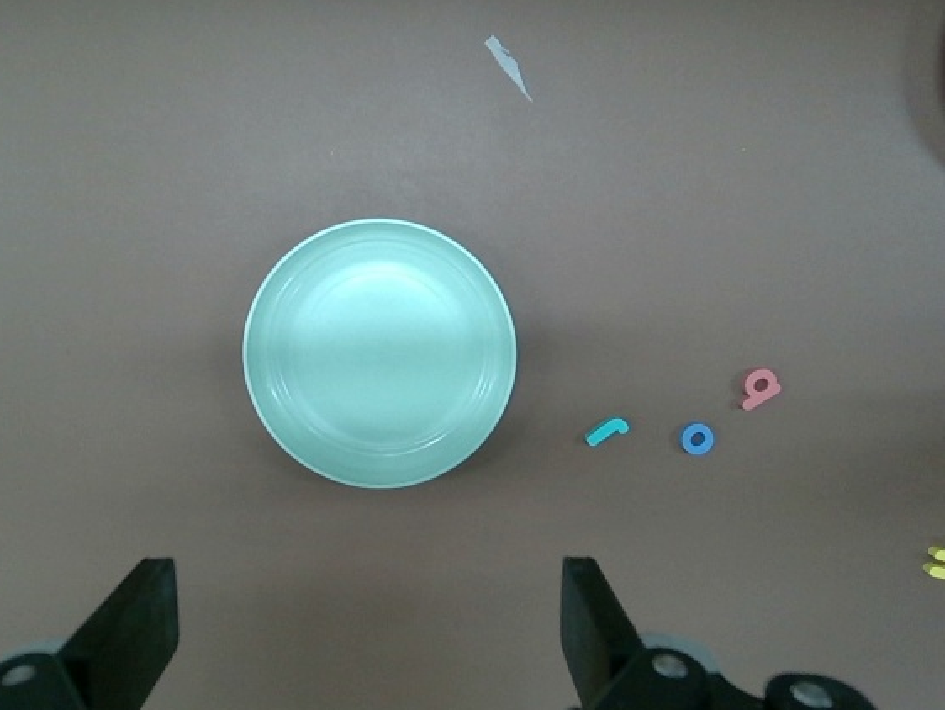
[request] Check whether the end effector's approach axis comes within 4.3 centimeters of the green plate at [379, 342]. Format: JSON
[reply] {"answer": true}
